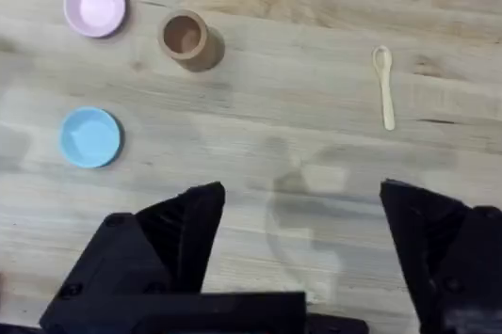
Jaw opening for the brown container at (192, 43)?
a: 1.5 cm
b: 5.4 cm
c: 2.8 cm
d: 0.7 cm
-> b
What width must the gripper clear to close on the light blue plate at (89, 139)?
a: 2.2 cm
b: 4.1 cm
c: 14.6 cm
d: 7.7 cm
-> d
What distance separates the brown container at (192, 43) from the camera?
a: 106.0 cm
b: 44.0 cm
c: 68.2 cm
d: 28.3 cm
-> b
